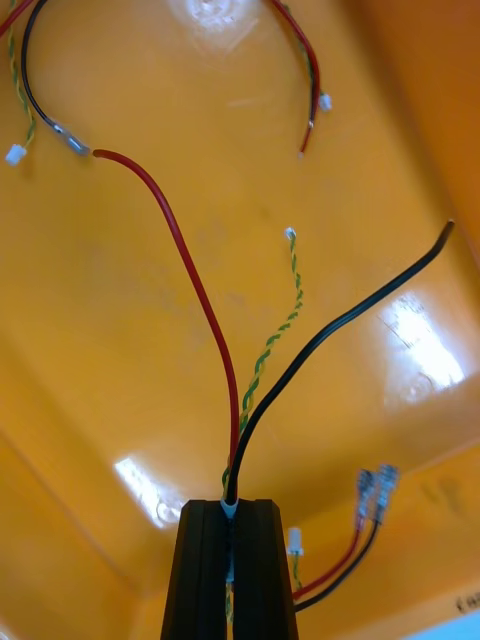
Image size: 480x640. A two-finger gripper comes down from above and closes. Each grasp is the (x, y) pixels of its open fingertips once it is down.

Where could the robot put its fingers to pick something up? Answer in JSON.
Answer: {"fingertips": [[223, 475], [279, 370]]}

